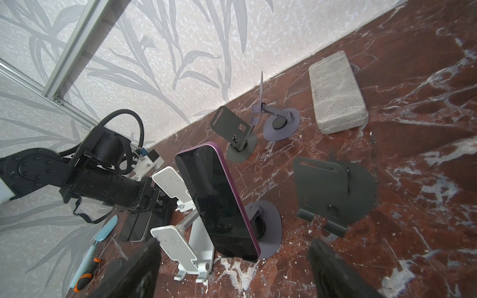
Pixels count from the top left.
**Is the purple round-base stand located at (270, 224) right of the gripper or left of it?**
right

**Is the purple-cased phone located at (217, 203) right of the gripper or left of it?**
left

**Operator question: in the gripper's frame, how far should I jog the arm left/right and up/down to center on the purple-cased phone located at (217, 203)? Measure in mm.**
left: 20 mm and down: 54 mm

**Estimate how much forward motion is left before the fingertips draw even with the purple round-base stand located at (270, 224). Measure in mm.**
122 mm

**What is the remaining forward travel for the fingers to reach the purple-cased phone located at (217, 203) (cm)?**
8.9 cm

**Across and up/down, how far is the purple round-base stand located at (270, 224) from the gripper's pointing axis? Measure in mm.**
right: 57 mm and down: 123 mm

